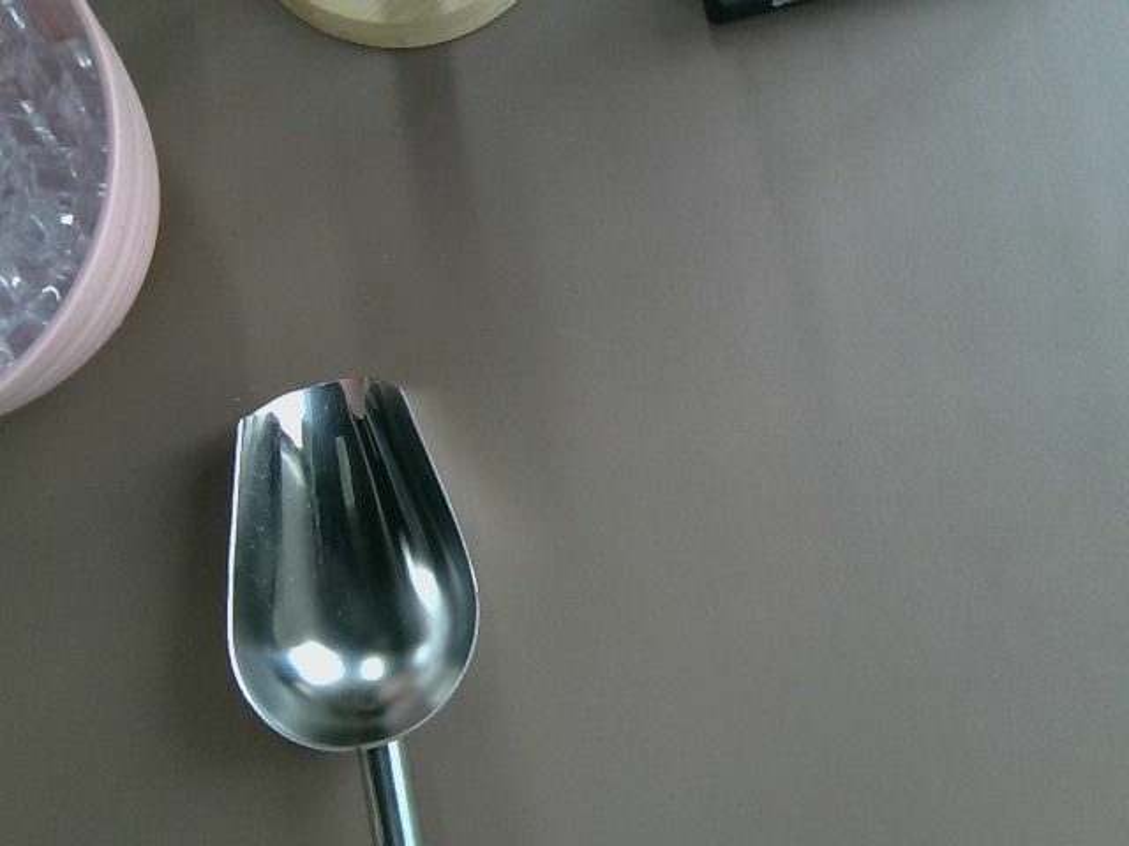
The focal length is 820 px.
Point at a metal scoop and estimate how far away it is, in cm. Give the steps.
Location: (353, 564)
Opposite edges: (228, 612), (478, 612)
Size in the image = 478 − 228 = 250 px
Physical size ≈ 9.8 cm
Depth = focal length × physical size / size in the image = 820 × 9.8 / 250 = 32.1 cm
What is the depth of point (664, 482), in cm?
35.4
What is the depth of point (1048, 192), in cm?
35.9
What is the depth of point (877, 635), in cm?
35.2
